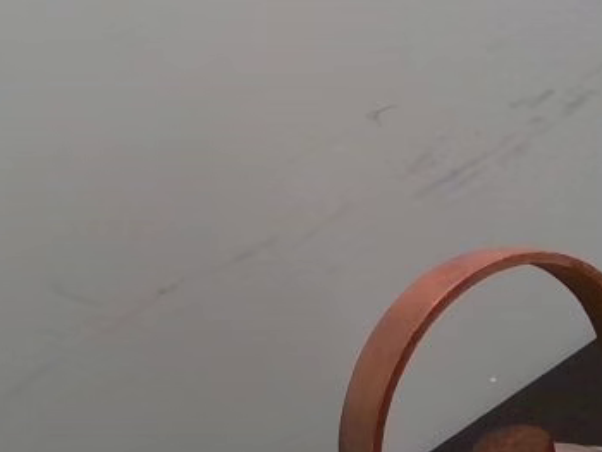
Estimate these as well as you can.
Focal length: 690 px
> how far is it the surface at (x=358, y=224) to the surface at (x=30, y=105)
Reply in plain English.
A straight line from the surface at (x=358, y=224) to the surface at (x=30, y=105) would be 207 mm long.
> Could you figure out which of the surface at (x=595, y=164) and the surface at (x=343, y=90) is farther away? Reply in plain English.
Of the pair the surface at (x=595, y=164) and the surface at (x=343, y=90), the one farther out is the surface at (x=595, y=164).
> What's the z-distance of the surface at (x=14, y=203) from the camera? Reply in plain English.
In this image, the depth of the surface at (x=14, y=203) is roughly 377 mm.
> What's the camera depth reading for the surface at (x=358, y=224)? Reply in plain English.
The estimated depth of the surface at (x=358, y=224) from the camera is 439 mm.
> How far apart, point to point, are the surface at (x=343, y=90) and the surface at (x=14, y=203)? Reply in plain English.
The segment joining the surface at (x=343, y=90) and the surface at (x=14, y=203) has a length of 204 mm.
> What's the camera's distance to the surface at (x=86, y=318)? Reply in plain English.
The camera sees the surface at (x=86, y=318) at a depth of 396 mm.
